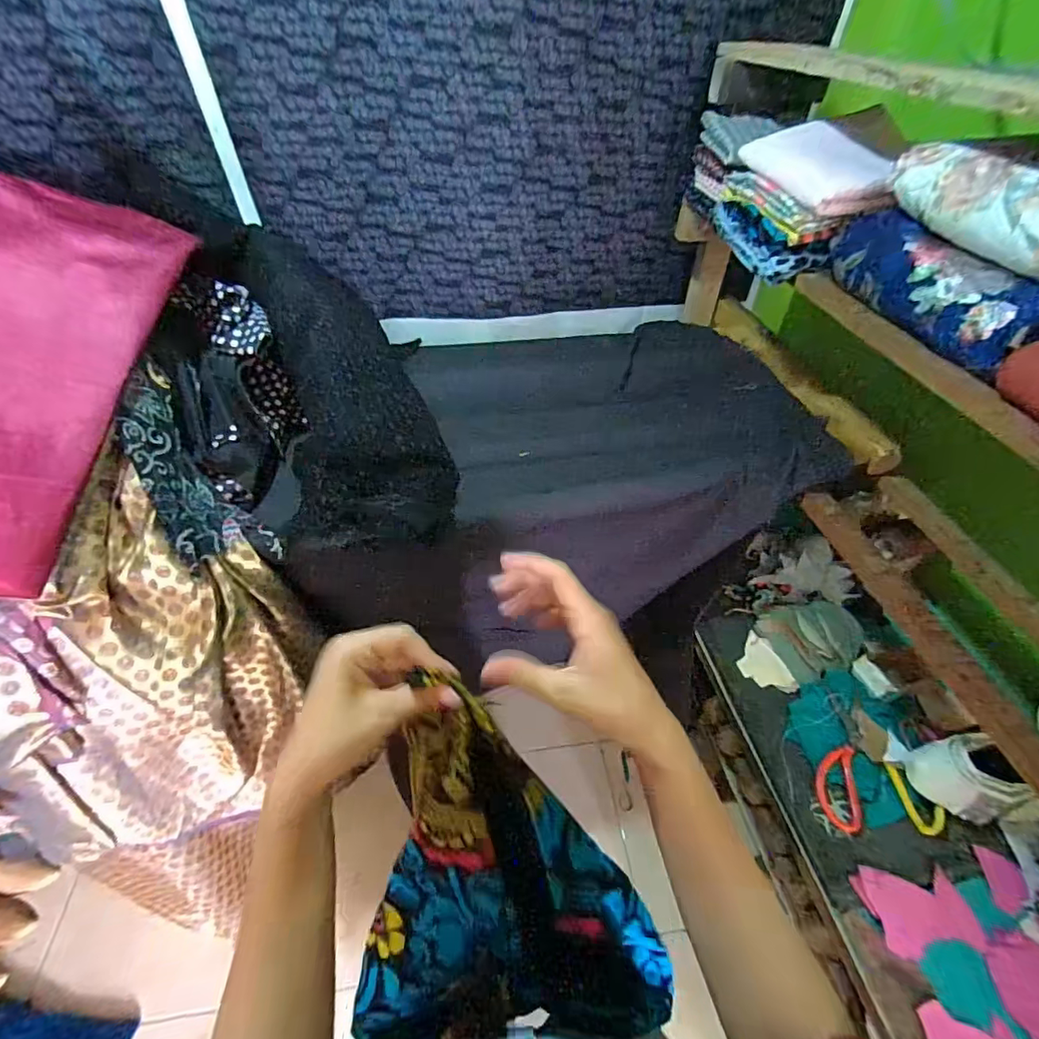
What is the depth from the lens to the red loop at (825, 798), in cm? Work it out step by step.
Edges: (839, 747), (850, 837)
True span across the line of sight ≈ 12.4 cm
Span in the image = sqrt((850 - 839)^2 + (837 - 747)^2) = 91 px
Focal length ≈ 510 px
Distance from the camera = focal length * true span / span in the image = 510 * 12.4 / 91 = 69.5 cm
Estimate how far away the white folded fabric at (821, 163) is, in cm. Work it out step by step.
Edges: (749, 170), (903, 142)
True span across the line of sight ≈ 21.8 cm
Span in the image = sqrt((903 - 749)^2 + (170 - 142)^2) = 157 px
Distance from the camera = focal length * true span / span in the image = 510 * 21.8 / 157 = 70.8 cm
